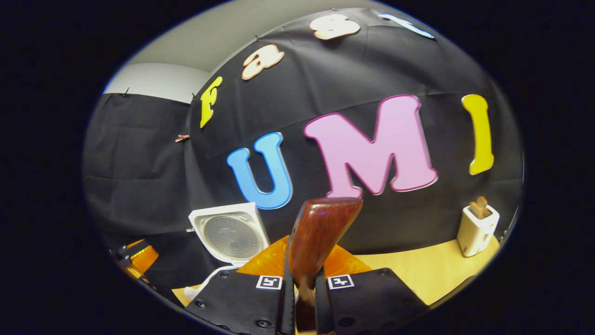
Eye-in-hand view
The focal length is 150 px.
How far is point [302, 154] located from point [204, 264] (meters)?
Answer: 1.053
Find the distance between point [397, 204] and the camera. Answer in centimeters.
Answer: 37.9
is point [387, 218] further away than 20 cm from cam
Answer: Yes.
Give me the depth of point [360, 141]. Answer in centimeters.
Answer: 37.8
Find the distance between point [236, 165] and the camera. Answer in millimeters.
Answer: 607
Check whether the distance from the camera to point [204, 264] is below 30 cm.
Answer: No.
